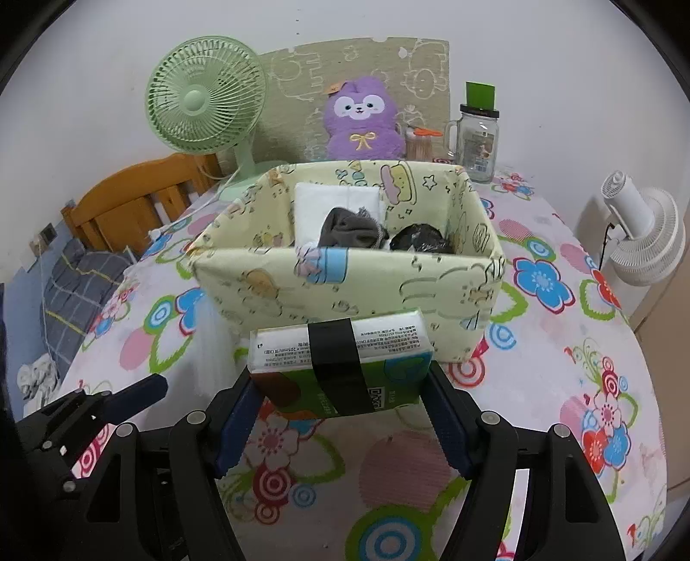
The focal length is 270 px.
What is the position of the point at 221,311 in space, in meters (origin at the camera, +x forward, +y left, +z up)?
(0.186, 0.092, -0.012)

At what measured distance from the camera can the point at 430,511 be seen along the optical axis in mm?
116

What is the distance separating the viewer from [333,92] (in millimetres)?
403

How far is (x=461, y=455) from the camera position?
0.064m

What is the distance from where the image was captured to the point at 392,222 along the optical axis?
0.866ft

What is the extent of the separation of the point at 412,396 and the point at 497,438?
0.056 meters

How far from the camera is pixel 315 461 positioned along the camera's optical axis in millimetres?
149

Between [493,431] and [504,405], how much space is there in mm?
123

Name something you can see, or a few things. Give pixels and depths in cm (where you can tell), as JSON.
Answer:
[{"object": "grey sock", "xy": [349, 229], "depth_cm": 18.8}, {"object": "white pack", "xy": [328, 196], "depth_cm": 23.9}, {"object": "glass jar", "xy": [477, 143]}, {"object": "purple plush", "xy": [362, 117], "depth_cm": 39.0}, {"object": "white fan", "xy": [647, 237]}, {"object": "pale yellow cartoon-print fabric box", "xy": [345, 276], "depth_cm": 13.4}]

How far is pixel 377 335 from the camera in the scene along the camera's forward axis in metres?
0.101

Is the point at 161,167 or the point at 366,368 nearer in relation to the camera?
the point at 366,368

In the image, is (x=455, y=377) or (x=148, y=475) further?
(x=455, y=377)

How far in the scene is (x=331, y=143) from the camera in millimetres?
429

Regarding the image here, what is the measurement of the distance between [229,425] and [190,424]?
1.3cm

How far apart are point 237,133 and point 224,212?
0.893 ft

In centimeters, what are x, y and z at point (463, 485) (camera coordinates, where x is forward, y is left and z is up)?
(12.4, -7.6, -12.0)

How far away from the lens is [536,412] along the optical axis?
145 millimetres

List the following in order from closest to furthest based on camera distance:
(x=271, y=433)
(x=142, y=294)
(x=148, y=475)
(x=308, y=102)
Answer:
(x=148, y=475) < (x=271, y=433) < (x=142, y=294) < (x=308, y=102)
